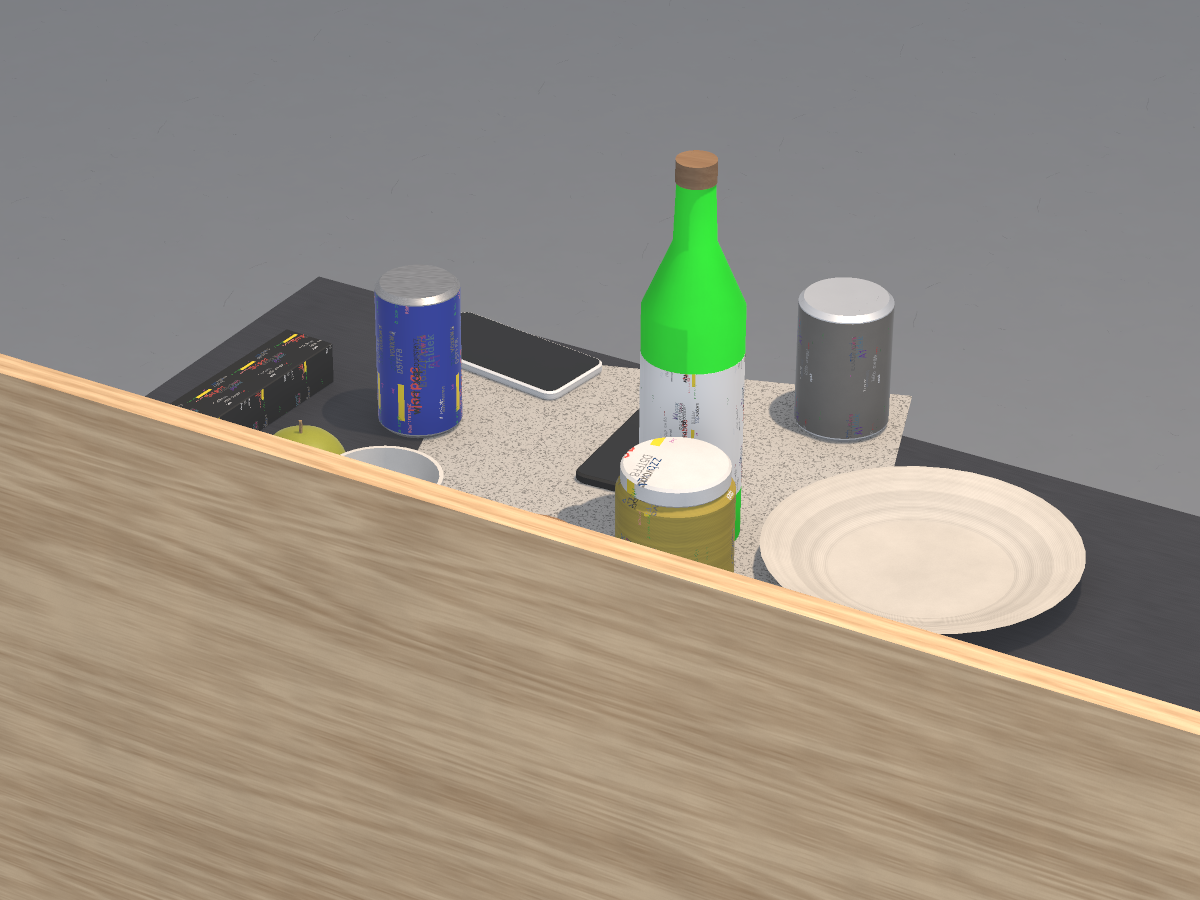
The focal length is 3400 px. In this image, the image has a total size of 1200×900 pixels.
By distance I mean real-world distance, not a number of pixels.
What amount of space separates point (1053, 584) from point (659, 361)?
32.4 centimetres

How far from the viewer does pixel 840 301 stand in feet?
8.56

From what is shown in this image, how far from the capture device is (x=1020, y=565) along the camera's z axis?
2.47 meters

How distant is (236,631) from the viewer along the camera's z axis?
2.06 m

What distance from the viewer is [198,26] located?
16.592 ft

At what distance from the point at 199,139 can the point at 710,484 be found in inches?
96.53

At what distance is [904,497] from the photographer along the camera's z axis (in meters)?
2.54

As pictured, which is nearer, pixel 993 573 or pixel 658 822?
pixel 658 822

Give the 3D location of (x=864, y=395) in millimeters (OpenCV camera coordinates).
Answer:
(204, -42, 2620)

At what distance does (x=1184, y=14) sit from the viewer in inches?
201.45

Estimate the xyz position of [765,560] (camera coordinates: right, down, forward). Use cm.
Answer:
(11.9, 8.0, 244.4)

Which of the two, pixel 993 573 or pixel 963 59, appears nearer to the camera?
pixel 993 573

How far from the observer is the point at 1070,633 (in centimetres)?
240.3

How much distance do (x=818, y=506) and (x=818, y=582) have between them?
0.10 metres

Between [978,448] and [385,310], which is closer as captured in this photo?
[385,310]

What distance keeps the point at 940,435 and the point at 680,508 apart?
64.60 inches

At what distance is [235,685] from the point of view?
207.6cm
